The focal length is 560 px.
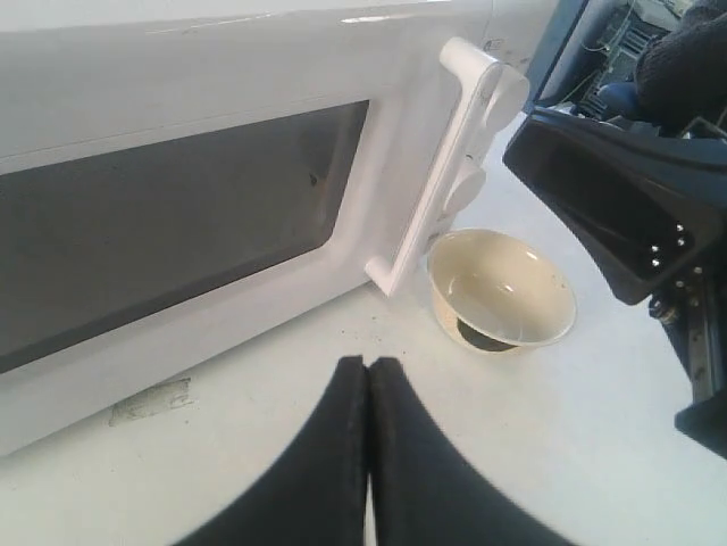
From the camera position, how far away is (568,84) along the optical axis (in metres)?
2.495

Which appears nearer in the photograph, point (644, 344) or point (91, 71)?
point (91, 71)

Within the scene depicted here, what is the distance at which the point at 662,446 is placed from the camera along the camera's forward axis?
43.2 centimetres

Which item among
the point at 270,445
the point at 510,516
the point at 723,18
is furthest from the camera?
the point at 723,18

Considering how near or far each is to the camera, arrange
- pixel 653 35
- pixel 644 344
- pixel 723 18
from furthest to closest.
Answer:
1. pixel 653 35
2. pixel 723 18
3. pixel 644 344

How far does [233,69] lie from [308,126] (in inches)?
2.78

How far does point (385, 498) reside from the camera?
72 mm

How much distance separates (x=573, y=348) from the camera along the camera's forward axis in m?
0.491

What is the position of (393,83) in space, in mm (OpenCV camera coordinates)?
(18, -91, 309)

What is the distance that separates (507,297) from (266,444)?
24.3cm

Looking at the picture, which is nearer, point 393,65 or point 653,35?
point 393,65

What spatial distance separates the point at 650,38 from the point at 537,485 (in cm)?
217.9

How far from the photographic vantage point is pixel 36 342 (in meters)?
0.289

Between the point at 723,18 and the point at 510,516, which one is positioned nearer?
the point at 510,516

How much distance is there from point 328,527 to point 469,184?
1.230 ft

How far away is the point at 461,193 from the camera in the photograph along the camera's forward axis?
0.420m

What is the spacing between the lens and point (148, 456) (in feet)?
1.134

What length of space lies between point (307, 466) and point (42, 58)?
0.574ft

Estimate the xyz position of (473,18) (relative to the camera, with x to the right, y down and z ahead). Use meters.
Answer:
(0.062, -0.128, 0.314)

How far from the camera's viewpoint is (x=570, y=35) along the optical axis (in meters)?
2.344

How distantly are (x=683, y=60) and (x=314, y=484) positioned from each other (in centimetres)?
94.0

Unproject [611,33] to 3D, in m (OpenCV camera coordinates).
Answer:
(0.998, -0.854, 2.254)

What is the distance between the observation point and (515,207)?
63.8 cm
